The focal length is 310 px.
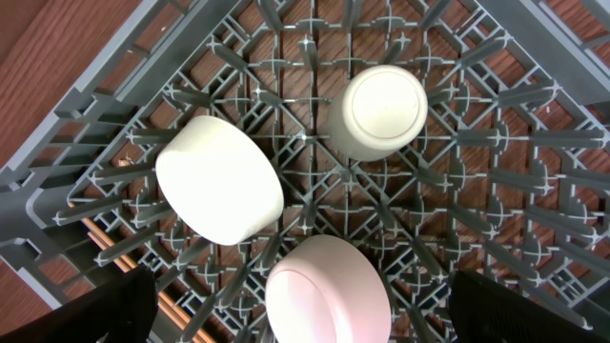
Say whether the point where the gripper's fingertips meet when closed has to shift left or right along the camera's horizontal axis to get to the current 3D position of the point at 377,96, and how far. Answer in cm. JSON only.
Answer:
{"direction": "right", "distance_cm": 5.2}

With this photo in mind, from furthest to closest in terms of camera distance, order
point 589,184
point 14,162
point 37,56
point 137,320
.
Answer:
1. point 37,56
2. point 589,184
3. point 14,162
4. point 137,320

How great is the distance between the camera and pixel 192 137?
0.784 feet

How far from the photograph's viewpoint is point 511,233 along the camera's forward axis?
0.334 metres

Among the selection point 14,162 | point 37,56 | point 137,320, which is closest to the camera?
point 137,320

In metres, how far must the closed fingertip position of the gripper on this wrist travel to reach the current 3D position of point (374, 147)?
0.143

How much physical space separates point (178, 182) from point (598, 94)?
378 mm

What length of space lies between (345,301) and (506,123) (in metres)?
0.248

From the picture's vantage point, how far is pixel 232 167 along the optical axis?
233 mm

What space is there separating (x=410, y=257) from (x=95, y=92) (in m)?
0.349

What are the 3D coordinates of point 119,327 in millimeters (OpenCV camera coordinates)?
(-47, 40, 79)

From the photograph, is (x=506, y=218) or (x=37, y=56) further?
(x=37, y=56)

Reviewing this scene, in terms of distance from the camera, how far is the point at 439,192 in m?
0.331

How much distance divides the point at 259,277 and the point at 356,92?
0.238 meters

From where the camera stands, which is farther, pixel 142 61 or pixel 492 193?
pixel 492 193

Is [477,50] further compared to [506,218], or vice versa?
[506,218]

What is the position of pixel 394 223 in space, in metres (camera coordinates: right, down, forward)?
(0.086, 0.050, 0.291)

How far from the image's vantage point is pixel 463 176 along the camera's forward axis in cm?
30.7

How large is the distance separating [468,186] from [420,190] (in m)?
0.051

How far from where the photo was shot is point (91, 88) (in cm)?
25.7

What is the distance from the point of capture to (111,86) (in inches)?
11.00

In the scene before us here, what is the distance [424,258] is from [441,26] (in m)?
0.231

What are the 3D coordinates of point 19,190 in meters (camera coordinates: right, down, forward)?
(-0.271, 0.019, 0.293)

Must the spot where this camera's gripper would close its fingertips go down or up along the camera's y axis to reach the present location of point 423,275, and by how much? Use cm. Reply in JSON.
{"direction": "down", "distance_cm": 8.0}

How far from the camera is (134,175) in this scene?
0.322m

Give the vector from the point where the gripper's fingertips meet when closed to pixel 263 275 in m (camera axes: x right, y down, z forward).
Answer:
(-0.042, 0.081, 0.244)

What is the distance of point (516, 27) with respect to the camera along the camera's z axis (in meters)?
0.290
